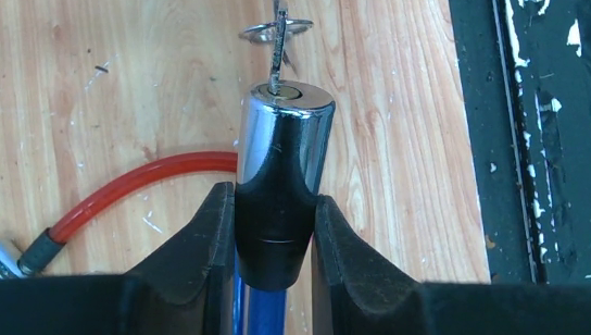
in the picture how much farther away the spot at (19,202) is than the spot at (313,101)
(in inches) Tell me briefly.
About 7.8 inches.
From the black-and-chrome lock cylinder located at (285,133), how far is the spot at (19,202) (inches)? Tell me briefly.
Approximately 11.0 inches.
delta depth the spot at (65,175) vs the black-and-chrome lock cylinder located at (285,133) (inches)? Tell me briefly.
I'd say 7.8 inches.
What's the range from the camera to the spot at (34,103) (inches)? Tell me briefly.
Estimated at 12.4 inches.
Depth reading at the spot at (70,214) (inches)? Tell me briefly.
The camera is 12.0 inches from the spot at (70,214).
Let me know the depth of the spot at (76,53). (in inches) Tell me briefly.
Around 12.3 inches.
